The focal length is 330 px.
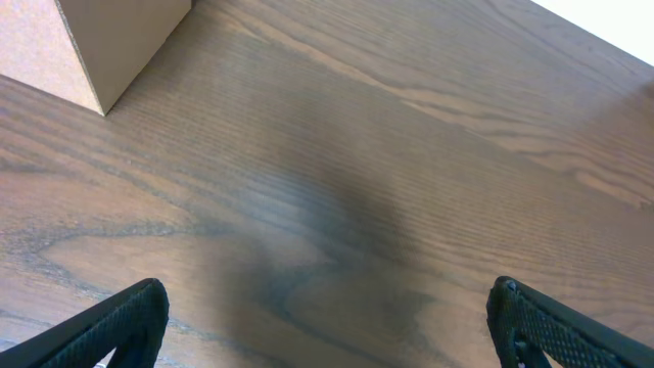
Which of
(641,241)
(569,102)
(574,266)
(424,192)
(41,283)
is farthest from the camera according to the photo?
(569,102)

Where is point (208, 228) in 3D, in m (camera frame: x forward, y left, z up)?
(0.221, 0.077, -0.031)

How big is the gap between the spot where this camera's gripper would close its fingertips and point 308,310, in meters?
0.135

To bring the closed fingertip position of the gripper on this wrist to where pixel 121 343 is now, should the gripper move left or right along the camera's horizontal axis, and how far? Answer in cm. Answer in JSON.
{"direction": "left", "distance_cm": 5.1}

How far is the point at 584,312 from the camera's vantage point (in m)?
0.296

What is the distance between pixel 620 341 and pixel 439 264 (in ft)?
0.702

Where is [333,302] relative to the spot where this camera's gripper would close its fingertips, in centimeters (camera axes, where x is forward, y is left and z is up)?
(13.3, -0.7, -4.7)

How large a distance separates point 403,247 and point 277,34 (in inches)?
9.01

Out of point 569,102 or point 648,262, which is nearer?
point 648,262

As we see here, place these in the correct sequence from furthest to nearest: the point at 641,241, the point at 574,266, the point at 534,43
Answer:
the point at 534,43 > the point at 641,241 > the point at 574,266

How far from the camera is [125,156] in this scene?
0.223 metres

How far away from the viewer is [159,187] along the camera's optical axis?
0.222 m

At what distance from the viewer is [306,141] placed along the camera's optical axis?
276 millimetres

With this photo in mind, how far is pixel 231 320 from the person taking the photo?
20.3 centimetres

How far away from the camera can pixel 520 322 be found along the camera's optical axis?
0.076 metres

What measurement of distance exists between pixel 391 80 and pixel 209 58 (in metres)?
0.179

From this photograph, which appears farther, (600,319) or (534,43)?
(534,43)

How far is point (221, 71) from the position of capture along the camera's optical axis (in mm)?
279

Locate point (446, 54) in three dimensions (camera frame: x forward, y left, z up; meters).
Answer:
(0.395, -0.146, 0.153)

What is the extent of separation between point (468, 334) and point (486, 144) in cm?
19.5

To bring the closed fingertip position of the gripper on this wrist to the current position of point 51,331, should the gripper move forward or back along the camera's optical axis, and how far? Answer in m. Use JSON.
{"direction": "back", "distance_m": 0.027}

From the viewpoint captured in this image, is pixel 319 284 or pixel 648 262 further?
pixel 648 262

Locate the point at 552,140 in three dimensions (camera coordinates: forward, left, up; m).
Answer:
(0.392, -0.272, 0.050)

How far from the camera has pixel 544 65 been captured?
1.515ft

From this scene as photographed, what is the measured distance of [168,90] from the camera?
0.835 ft

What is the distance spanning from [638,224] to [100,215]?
0.529m

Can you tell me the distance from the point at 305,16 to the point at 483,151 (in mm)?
232
